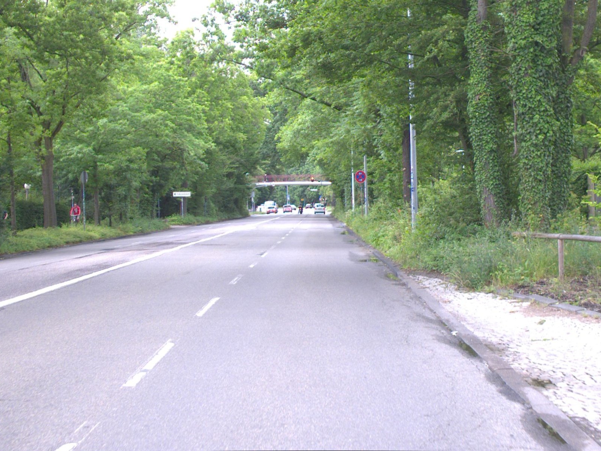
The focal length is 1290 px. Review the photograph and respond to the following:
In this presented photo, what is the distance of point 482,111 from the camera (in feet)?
74.4

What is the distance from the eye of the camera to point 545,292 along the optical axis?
17.7 m

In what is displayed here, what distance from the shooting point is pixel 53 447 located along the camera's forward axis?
7770mm

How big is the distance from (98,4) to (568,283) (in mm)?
32125

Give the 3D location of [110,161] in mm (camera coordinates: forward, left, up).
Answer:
(70637, 10431, 3474)

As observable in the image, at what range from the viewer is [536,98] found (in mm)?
21678

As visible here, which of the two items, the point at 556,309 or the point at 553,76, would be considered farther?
the point at 553,76

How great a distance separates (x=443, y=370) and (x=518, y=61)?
1459 cm

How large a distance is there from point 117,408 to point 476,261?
39.0 ft

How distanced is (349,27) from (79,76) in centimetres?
2550

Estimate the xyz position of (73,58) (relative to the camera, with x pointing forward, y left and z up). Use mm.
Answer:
(47994, 8462, 6176)

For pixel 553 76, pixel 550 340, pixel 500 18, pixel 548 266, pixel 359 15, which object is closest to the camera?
pixel 550 340

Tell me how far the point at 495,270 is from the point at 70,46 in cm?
3004

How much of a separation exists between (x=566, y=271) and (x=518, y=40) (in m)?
6.84

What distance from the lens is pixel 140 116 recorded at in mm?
69432

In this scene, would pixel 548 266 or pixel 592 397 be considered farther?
pixel 548 266

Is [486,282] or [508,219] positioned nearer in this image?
[486,282]

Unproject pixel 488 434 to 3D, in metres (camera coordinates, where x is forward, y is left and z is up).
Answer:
(8.13, -1.19, -1.31)

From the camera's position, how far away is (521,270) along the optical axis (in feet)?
62.5

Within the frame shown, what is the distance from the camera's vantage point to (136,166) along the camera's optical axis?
75800 millimetres

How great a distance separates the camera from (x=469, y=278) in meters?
19.5

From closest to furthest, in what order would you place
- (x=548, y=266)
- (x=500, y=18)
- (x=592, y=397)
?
(x=592, y=397) → (x=548, y=266) → (x=500, y=18)

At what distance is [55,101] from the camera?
54261 mm
